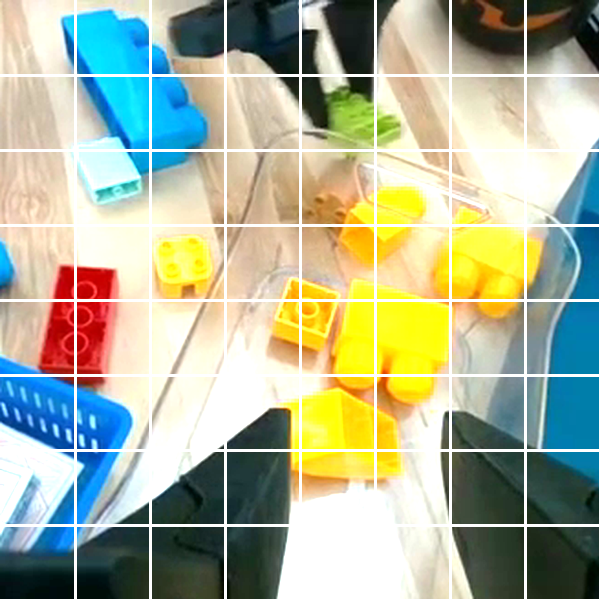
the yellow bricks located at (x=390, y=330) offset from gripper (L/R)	Right: 3.3 centimetres.
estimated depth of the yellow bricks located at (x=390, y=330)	34.3 centimetres.
